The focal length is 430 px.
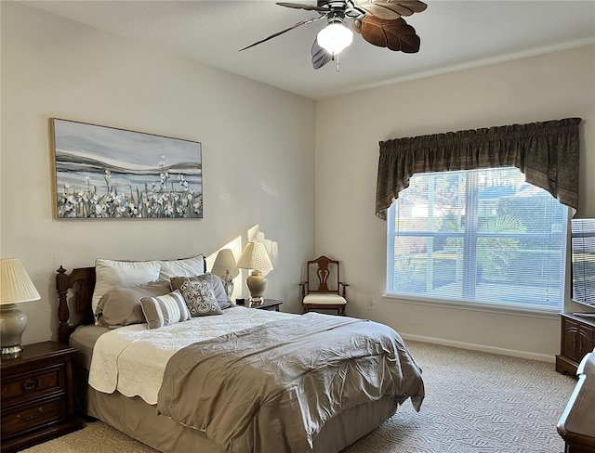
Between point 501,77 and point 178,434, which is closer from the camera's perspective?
point 178,434

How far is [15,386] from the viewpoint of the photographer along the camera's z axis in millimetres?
2650

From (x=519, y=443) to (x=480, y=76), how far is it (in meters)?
3.47

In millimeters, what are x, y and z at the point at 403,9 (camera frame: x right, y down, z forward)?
(573, -1179, 2357)

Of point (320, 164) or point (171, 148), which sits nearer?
point (171, 148)

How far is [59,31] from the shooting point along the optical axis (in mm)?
3268

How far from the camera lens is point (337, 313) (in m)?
5.23

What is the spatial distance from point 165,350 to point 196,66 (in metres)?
2.87

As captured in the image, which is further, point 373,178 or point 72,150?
point 373,178

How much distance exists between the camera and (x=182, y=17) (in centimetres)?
333

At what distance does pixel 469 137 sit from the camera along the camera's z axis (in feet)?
14.9

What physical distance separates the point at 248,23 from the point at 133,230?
6.47 ft

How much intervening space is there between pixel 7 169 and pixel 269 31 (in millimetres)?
2209

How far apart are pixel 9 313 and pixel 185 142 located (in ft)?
6.87

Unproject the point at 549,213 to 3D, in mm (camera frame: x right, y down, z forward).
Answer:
(2455, -131, 4223)

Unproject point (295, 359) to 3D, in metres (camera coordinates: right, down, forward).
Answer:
(-0.01, 0.72, 2.34)

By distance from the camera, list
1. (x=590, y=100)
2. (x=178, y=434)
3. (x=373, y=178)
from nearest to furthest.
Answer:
(x=178, y=434) < (x=590, y=100) < (x=373, y=178)

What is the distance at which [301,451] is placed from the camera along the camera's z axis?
2104 millimetres

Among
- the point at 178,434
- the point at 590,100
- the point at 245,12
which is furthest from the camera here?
the point at 590,100

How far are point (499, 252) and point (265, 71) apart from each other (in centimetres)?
310

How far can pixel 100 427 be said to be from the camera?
2.96 meters

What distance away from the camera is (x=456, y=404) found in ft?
10.9

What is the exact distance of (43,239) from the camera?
318 centimetres
